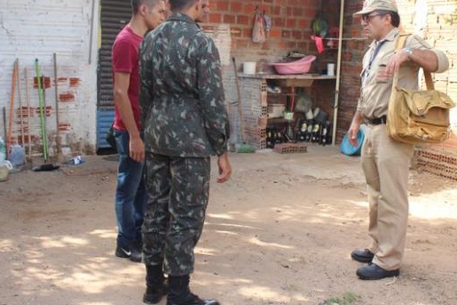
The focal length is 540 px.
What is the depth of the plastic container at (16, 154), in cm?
678.5
